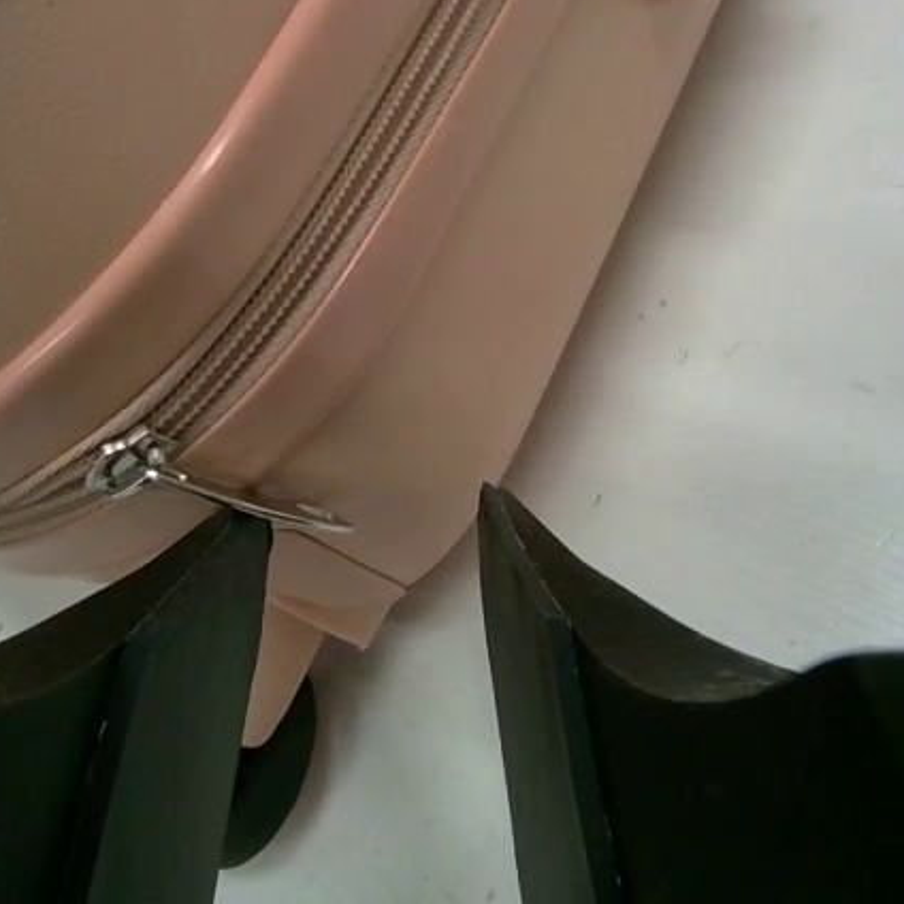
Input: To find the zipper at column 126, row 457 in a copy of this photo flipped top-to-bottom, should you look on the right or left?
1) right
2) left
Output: 2
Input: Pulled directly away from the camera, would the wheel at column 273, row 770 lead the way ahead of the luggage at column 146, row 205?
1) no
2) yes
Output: 2
